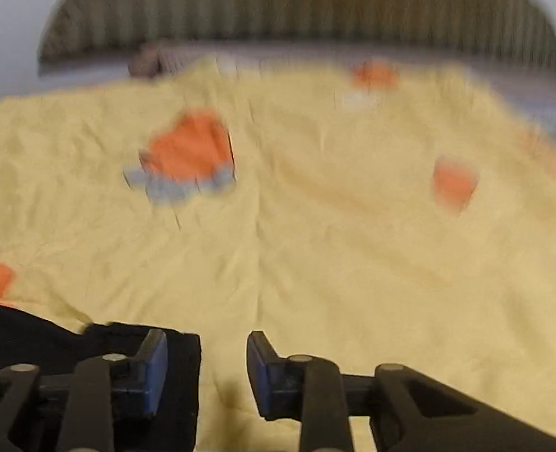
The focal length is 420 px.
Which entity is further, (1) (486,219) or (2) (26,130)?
(2) (26,130)

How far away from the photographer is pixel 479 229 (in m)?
0.309

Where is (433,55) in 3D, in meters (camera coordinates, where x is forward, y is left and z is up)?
(1.240, -0.532, 0.561)

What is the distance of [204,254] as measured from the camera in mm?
268

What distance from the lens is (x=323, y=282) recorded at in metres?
0.251

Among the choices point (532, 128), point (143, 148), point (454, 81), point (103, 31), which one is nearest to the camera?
point (143, 148)

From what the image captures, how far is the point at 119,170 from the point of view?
0.362 metres

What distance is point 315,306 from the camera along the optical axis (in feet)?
0.768

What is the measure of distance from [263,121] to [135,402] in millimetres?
416

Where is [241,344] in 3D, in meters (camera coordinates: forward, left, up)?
(0.209, 0.018, -0.061)

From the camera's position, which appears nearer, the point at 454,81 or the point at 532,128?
the point at 532,128

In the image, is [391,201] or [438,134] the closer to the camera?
[391,201]

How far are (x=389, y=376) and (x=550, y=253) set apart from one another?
287mm

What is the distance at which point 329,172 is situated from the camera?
370 mm

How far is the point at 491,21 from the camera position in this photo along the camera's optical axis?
1239 mm

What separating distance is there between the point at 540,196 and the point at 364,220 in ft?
0.745

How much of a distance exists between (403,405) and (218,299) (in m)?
0.172

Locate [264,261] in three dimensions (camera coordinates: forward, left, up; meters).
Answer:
(0.265, 0.009, -0.023)

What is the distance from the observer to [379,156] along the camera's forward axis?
0.409 m

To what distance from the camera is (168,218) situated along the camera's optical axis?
0.300 metres

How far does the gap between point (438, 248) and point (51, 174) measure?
345 mm

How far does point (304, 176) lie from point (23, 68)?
41.18 inches

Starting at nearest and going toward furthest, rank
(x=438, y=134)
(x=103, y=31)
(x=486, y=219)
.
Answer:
(x=486, y=219) → (x=438, y=134) → (x=103, y=31)
